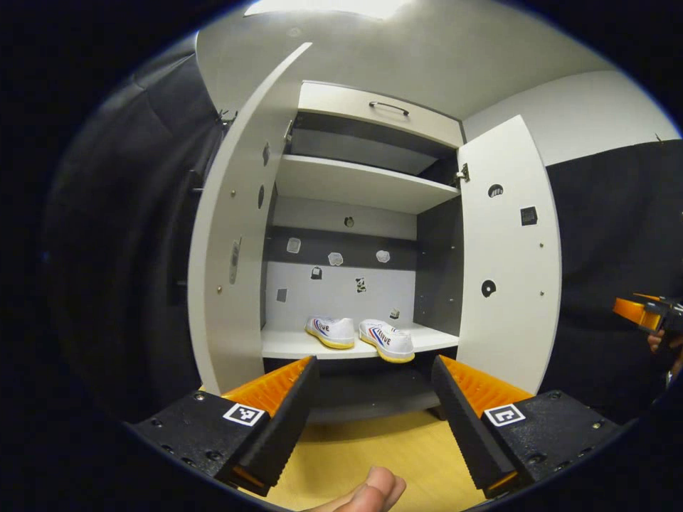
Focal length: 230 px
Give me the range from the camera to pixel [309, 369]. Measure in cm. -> 13.1 cm
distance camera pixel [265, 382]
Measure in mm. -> 104 mm
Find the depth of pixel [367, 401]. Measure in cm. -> 45.2 cm
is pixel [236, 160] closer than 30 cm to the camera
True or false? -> true
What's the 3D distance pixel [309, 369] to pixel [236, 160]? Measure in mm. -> 199 mm
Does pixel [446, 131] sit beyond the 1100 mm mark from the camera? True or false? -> false
